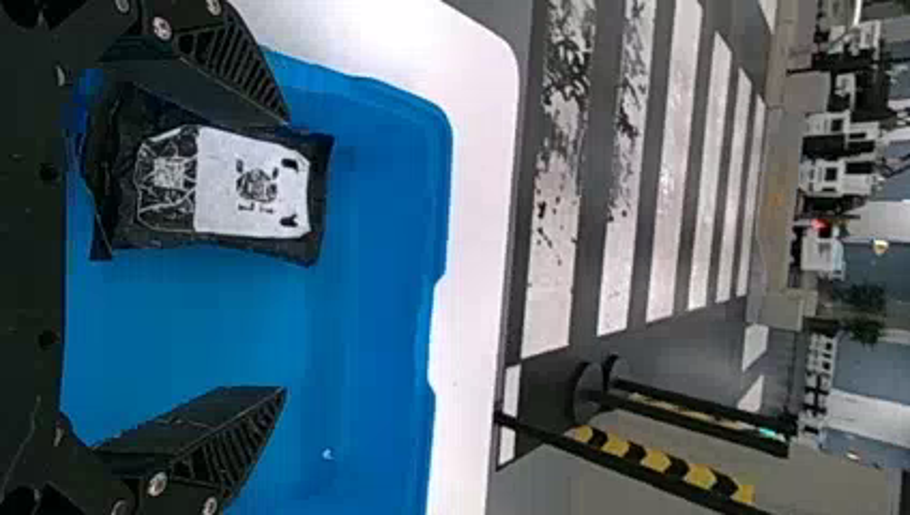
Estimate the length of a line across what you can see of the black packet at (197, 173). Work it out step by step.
Real size: about 13.0 cm
Opposite edges: (84, 171), (326, 176)
Size in pixels = sqrt((326 - 84)^2 + (176 - 171)^2) = 242 px
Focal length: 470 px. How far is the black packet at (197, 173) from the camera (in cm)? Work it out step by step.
Depth = focal length * real size / size in pixels = 470 * 13.0 / 242 = 25.2 cm
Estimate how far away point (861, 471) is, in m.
2.12
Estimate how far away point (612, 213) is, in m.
2.52
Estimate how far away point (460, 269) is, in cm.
45.6
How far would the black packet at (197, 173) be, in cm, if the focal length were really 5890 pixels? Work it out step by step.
Depth = focal length * real size / size in pixels = 5890 * 13.0 / 242 = 316.4 cm
